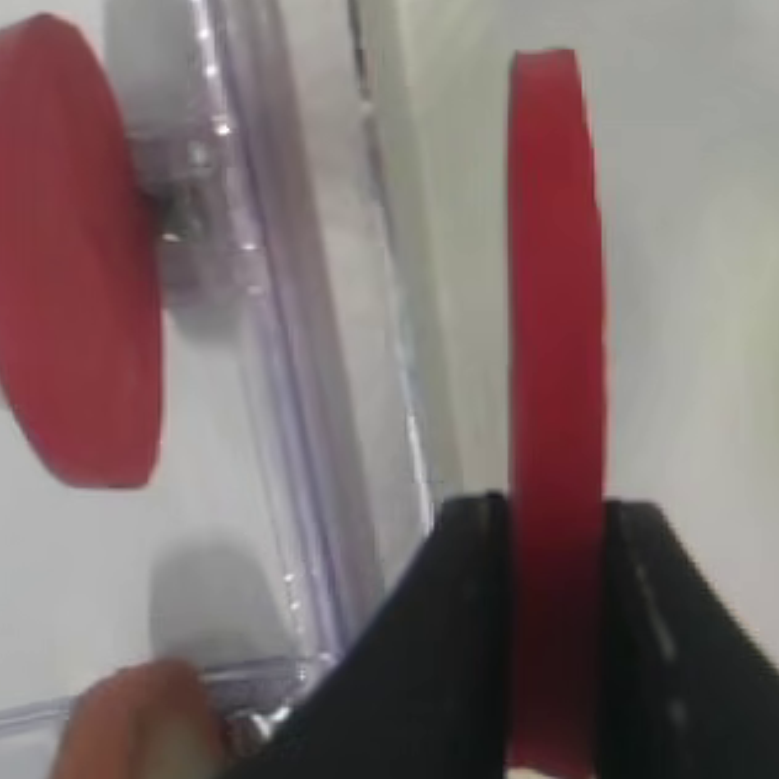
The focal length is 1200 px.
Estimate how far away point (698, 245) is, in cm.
26.5
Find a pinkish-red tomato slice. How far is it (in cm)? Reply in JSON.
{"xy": [555, 329], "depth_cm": 10.7}
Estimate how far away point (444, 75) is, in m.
0.24
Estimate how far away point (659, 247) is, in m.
0.26
